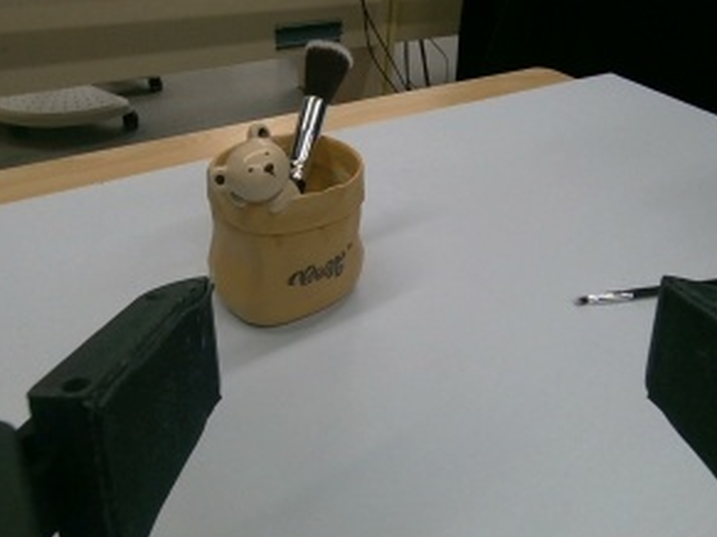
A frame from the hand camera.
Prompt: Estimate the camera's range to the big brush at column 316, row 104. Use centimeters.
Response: 28.9

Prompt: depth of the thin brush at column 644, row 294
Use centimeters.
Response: 32.0

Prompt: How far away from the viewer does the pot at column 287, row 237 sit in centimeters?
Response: 25.7

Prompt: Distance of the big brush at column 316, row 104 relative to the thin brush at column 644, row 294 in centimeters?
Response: 22.5

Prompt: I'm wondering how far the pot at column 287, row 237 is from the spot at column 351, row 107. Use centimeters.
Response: 36.3

